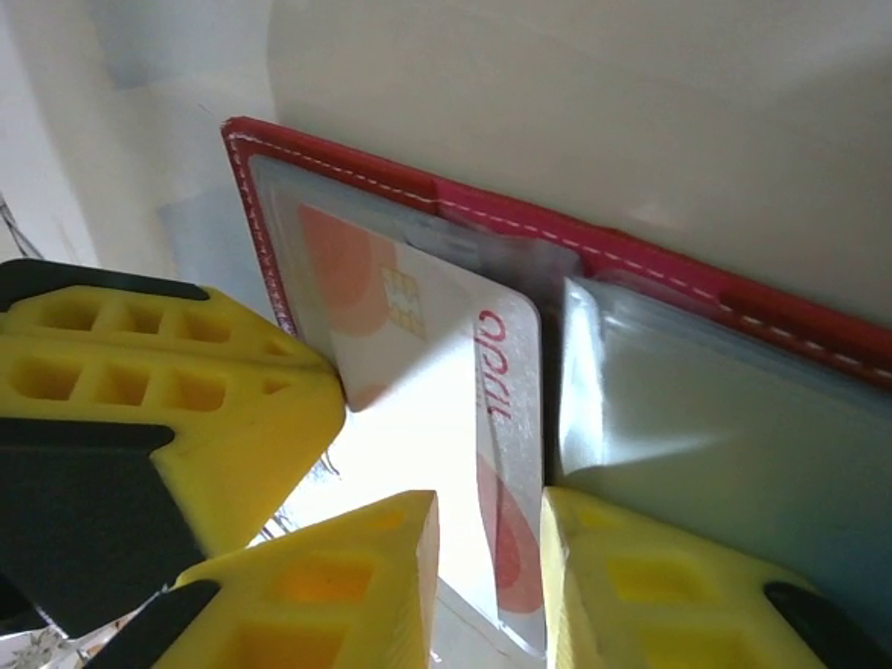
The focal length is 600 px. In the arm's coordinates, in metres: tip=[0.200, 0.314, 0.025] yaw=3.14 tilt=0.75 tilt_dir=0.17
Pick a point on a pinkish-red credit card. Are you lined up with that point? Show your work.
Pinkish-red credit card: at (457, 381)
Spot straight below the gripper: (512, 498)
Error right in the picture ≈ -0.013 m
Error up in the picture ≈ 0.017 m
Picture right, in the arm's axes = (cos(yaw), sin(yaw)) = (cos(3.14), sin(3.14)) = (-1.000, 0.002)
Picture up, in the arm's axes = (-sin(yaw), cos(yaw)) = (-0.002, -1.000)
Move = error right * picture right + error up * picture up = -0.013 * (-1.000, 0.002) + 0.017 * (-0.002, -1.000) = (0.013, -0.017) m
Goal = tip + move = (0.200, 0.314) + (0.013, -0.017) = (0.213, 0.297) m
Length of the move = sqrt(0.013^2 + (-0.017)^2) = 0.021 m
Lined up (within 0.02 m)? 0.021 >= 0.02, so no
